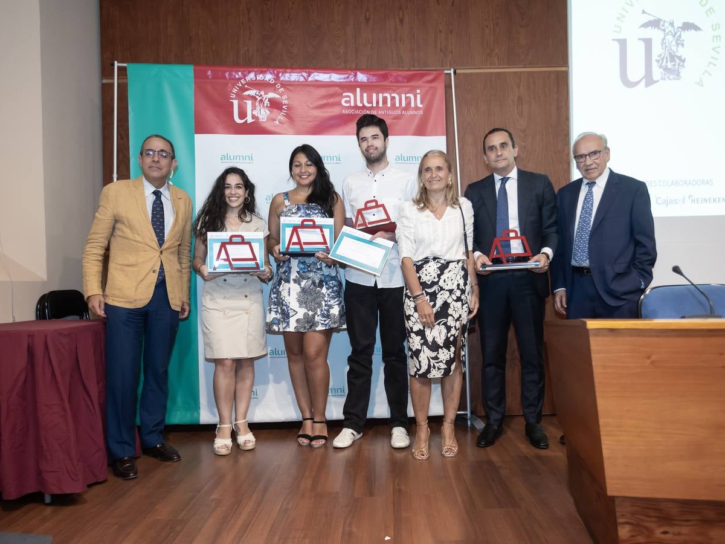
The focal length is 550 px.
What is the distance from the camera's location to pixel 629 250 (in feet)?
9.85

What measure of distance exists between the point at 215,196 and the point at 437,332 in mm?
1503

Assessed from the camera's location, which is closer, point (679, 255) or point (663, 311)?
point (663, 311)

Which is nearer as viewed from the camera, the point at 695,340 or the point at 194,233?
the point at 695,340

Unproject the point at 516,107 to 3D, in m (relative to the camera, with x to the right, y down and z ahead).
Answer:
(1.12, -1.20, 4.04)

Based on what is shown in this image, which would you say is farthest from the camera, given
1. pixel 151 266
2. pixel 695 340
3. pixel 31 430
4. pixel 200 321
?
pixel 200 321

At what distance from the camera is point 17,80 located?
320 centimetres

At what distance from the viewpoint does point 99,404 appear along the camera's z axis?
2667 millimetres

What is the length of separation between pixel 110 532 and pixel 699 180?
3.95 meters

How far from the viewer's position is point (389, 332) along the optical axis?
3201 millimetres

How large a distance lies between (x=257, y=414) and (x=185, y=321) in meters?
0.79

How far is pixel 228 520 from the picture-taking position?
7.23 ft

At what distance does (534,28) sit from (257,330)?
9.76 ft

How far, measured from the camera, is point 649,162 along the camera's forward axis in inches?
147

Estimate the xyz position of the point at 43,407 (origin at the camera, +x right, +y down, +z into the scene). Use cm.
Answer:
(-137, 58, 233)

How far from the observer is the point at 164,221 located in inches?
122

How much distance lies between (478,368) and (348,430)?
1252 millimetres

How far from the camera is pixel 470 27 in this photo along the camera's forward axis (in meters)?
4.07

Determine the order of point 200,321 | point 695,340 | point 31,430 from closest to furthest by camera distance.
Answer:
point 695,340 < point 31,430 < point 200,321

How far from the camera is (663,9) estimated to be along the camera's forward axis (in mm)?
3756

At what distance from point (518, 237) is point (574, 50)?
5.81 ft

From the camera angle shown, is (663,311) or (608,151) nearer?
(663,311)

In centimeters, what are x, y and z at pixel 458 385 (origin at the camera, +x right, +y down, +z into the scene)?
(53, 63, 305)
